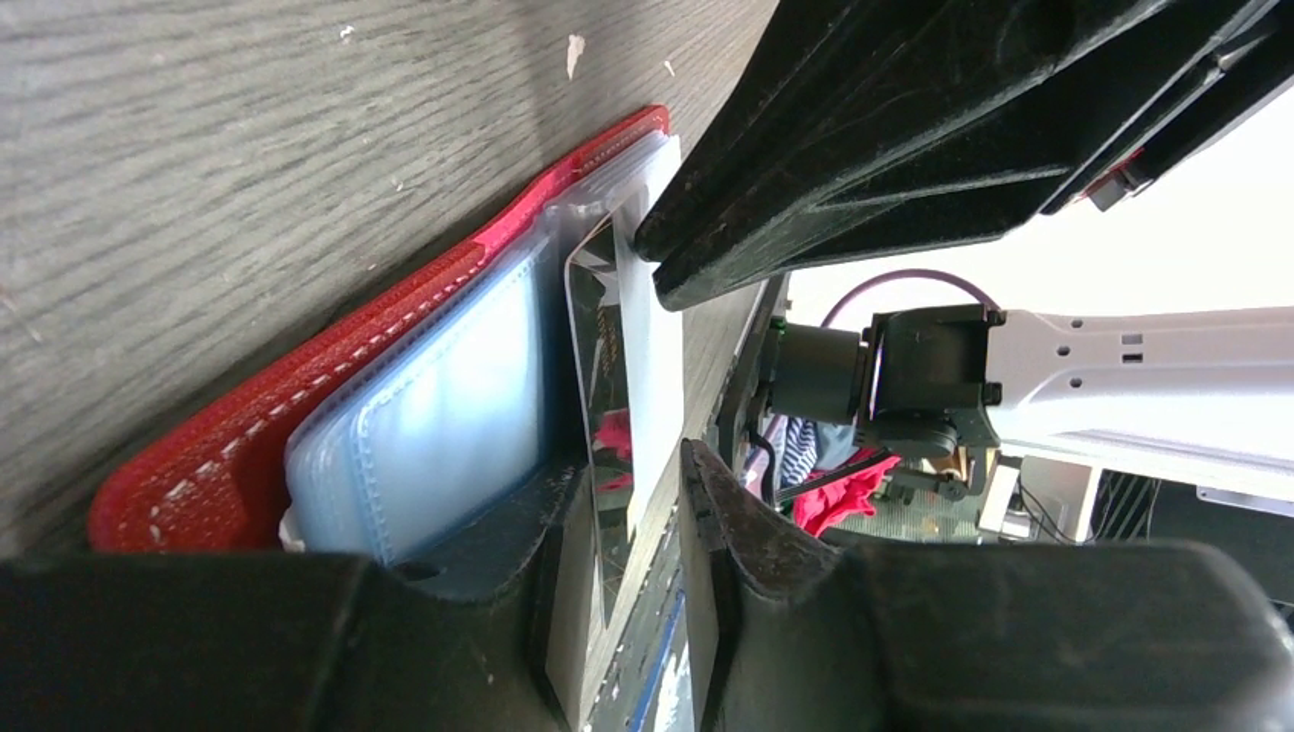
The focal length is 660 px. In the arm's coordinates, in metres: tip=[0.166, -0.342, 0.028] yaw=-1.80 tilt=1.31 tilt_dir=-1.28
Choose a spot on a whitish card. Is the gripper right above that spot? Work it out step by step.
Whitish card: at (659, 351)
Where the gripper would land: (630, 448)
Offset right in the picture ≈ 0.022 m
Offset up in the picture ≈ 0.015 m
Picture right, in the arm's axes = (cos(yaw), sin(yaw)) = (cos(-1.80), sin(-1.80)) = (-0.227, -0.974)
Picture up, in the arm's axes = (-sin(yaw), cos(yaw)) = (0.974, -0.227)
Move = offset right · picture right + offset up · picture up = 0.022 · (-0.227, -0.974) + 0.015 · (0.974, -0.227) = (0.010, -0.025) m
Goal = tip + move = (0.166, -0.342) + (0.010, -0.025) = (0.176, -0.367) m
Length of the move = √(0.010² + (-0.025)²) = 0.027 m
Lined up (within 0.02 m)? 0.027 ≥ 0.02, so no
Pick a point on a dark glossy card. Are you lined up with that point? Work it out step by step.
Dark glossy card: at (598, 382)
Where the gripper would land: (630, 448)
Offset right in the picture ≈ -0.015 m
Offset up in the picture ≈ 0.022 m
Picture right, in the arm's axes = (cos(yaw), sin(yaw)) = (cos(-1.80), sin(-1.80)) = (-0.227, -0.974)
Picture up, in the arm's axes = (-sin(yaw), cos(yaw)) = (0.974, -0.227)
Move = offset right · picture right + offset up · picture up = -0.015 · (-0.227, -0.974) + 0.022 · (0.974, -0.227) = (0.025, 0.010) m
Goal = tip + move = (0.166, -0.342) + (0.025, 0.010) = (0.191, -0.332) m
Length of the move = √(0.025² + 0.010²) = 0.027 m
Lined up (within 0.02 m)? 0.027 ≥ 0.02, so no
